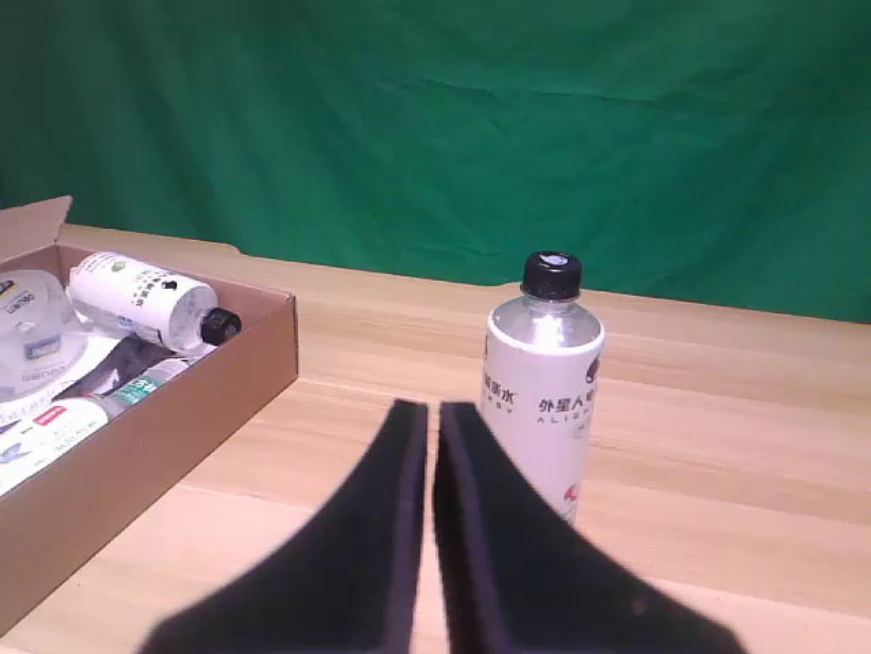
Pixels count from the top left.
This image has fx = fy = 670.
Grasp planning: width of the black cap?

2.9 centimetres

